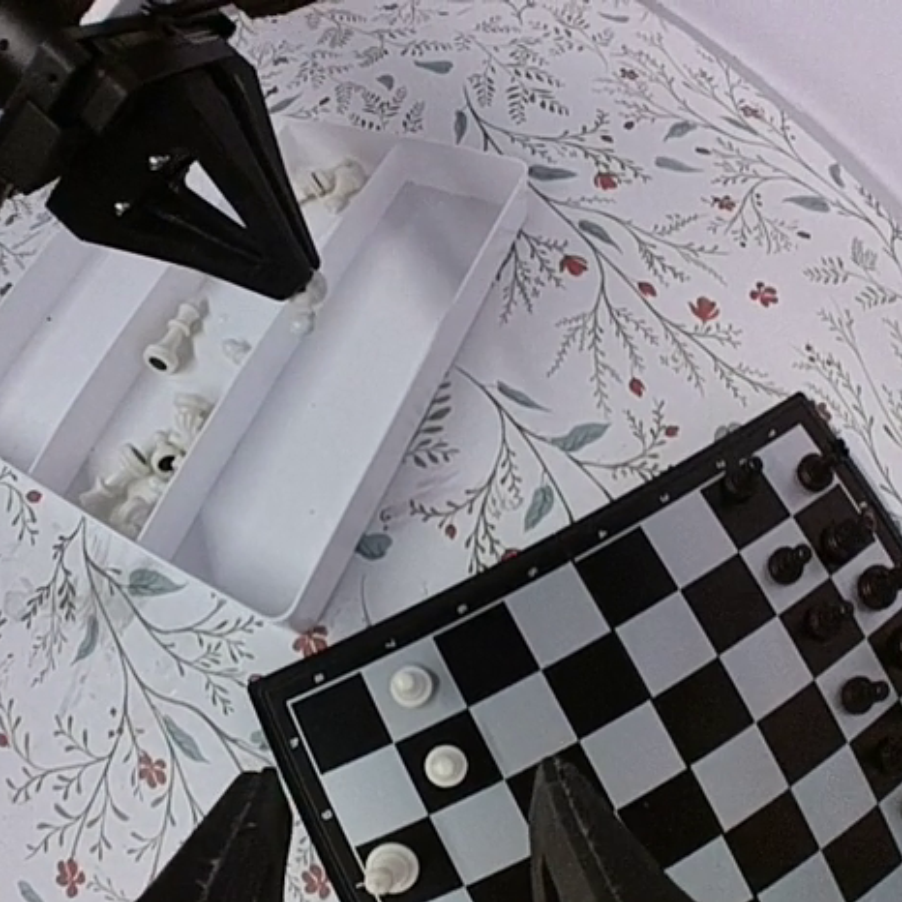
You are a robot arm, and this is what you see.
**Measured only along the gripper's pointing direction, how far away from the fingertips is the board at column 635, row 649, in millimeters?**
approx. 122 mm

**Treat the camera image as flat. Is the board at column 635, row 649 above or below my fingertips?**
above

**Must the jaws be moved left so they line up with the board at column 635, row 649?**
nope

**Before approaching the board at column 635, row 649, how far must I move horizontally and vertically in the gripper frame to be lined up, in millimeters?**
92 mm to the right, then 80 mm down

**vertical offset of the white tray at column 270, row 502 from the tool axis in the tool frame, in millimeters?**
59 mm down

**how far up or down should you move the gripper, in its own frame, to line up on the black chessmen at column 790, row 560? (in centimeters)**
4.9 cm down

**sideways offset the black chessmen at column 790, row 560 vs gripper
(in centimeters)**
15.9 cm to the right

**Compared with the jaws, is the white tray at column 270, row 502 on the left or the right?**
left

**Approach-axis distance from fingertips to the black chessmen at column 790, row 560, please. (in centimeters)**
approx. 13.1 cm

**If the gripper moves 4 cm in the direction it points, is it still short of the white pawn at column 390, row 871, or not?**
yep

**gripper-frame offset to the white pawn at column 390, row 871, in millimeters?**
3 mm to the left, then 137 mm down, then 63 mm forward

